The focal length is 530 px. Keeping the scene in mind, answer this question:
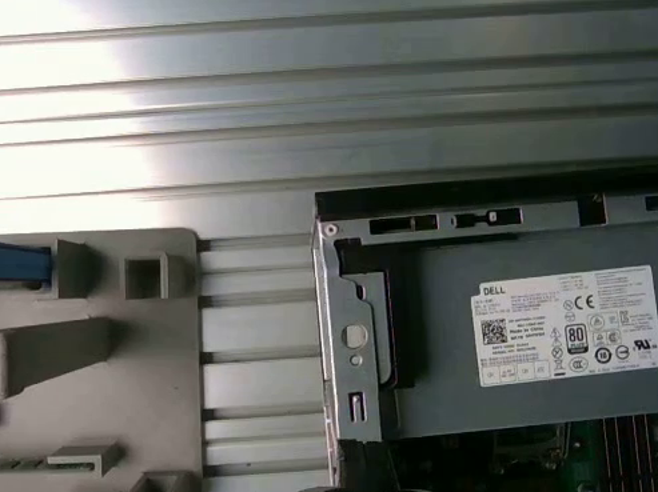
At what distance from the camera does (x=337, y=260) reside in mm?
205

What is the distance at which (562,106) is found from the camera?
1.270ft

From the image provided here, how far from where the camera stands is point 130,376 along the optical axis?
14.10 inches

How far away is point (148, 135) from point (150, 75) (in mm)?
44

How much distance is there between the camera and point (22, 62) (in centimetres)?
37.6

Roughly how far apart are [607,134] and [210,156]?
287 mm

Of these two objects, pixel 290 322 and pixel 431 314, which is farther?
pixel 290 322

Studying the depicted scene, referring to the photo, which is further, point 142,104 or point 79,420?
point 142,104

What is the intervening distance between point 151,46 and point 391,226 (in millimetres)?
267

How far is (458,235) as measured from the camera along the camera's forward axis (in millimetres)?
210

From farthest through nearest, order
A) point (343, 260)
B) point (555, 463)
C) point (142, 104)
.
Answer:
point (142, 104) > point (555, 463) > point (343, 260)

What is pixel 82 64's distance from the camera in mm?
378

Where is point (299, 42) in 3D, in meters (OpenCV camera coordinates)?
(-0.021, -0.147, 0.384)

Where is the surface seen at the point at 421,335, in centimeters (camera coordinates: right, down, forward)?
(3.7, 3.6, 21.5)

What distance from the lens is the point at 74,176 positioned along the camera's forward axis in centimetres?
37.2

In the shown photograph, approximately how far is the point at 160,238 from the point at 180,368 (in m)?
0.092

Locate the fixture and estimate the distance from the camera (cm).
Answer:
[35,376], 25.3 cm

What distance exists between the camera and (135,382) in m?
0.358
